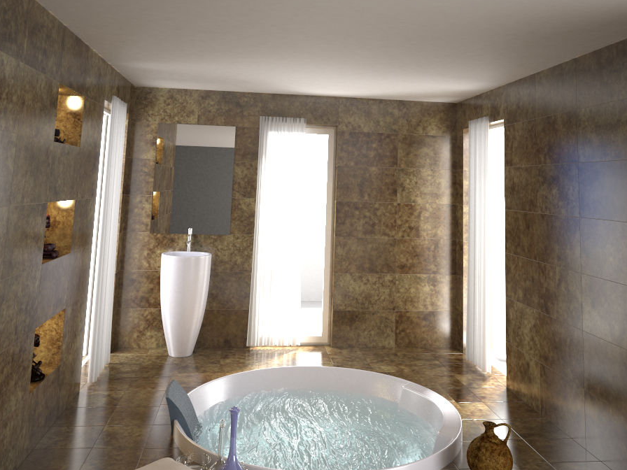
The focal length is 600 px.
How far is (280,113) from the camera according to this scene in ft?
20.0

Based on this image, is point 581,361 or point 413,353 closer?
point 581,361

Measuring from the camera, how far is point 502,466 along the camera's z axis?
3.30 metres

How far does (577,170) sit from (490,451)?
185cm

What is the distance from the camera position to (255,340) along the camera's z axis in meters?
6.19

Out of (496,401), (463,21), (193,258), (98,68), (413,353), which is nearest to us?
(463,21)

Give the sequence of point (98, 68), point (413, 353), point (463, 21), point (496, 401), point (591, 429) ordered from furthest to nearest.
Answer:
point (413, 353)
point (496, 401)
point (98, 68)
point (591, 429)
point (463, 21)

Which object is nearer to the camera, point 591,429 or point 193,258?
point 591,429

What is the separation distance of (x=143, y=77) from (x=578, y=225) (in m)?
3.82

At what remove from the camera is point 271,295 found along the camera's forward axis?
20.4 ft

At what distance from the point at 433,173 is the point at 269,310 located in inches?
84.5

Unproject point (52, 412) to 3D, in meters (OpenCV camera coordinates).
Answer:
(-1.67, 1.10, 4.27)

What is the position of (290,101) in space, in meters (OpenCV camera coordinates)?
(-0.24, -1.35, 6.09)

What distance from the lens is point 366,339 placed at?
638 cm

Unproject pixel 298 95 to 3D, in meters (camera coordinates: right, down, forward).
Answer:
(-0.16, -1.42, 6.10)

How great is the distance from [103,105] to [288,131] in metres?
1.95

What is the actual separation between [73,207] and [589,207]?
11.2 feet

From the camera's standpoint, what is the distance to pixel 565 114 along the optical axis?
411cm

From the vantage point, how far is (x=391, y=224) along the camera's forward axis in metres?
6.32

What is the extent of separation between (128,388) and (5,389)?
1.71m

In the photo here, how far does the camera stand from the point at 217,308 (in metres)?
6.20

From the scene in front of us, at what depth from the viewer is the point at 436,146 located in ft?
20.7
